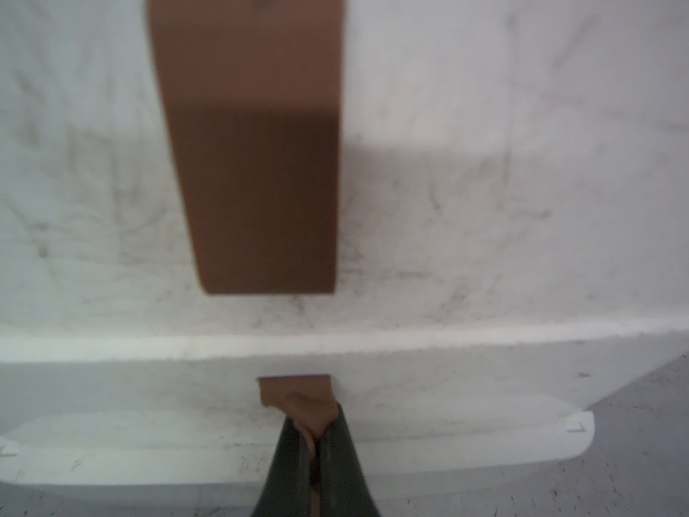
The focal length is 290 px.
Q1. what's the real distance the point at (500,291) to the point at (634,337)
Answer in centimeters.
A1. 4.8

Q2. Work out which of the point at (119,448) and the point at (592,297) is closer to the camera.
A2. point at (592,297)

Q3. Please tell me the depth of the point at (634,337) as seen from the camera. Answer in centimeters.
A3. 8.6

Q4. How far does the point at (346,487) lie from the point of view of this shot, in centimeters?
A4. 6.3

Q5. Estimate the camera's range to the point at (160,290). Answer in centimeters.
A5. 5.7

